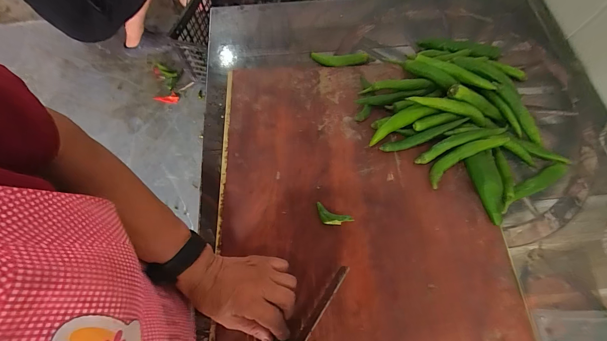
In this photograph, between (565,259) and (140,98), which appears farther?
(140,98)

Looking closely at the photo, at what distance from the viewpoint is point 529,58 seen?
56.4cm

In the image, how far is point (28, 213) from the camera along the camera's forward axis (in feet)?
0.54

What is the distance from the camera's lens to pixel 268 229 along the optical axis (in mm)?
401

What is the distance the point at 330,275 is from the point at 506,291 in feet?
0.76

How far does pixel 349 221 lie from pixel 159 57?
58.44 inches

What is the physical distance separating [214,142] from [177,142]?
0.96m

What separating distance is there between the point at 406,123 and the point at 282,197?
228 millimetres

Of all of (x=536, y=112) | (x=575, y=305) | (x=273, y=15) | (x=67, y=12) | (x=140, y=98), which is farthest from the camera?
(x=140, y=98)

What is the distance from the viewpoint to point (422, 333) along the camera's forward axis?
34.9 centimetres

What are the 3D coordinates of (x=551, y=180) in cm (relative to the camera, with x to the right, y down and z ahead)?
(38.1, 1.5, 43.4)

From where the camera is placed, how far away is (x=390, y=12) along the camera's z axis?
617 mm

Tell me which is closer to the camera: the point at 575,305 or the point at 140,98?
the point at 575,305

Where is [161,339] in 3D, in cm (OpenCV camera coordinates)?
(-13.3, 15.8, 26.3)

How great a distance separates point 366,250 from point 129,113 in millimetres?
1463

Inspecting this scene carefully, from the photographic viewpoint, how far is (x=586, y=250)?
409 millimetres

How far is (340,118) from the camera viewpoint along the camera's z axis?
19.02 inches

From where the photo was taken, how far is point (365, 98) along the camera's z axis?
1.586ft

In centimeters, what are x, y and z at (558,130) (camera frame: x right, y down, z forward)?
(44.7, -7.0, 49.6)

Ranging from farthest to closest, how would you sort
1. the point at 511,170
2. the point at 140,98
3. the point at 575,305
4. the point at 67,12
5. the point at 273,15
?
the point at 140,98
the point at 67,12
the point at 273,15
the point at 511,170
the point at 575,305

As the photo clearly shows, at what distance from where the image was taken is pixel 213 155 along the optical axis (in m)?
0.46

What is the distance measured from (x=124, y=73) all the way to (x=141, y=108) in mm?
208

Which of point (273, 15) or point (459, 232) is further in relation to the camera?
point (273, 15)
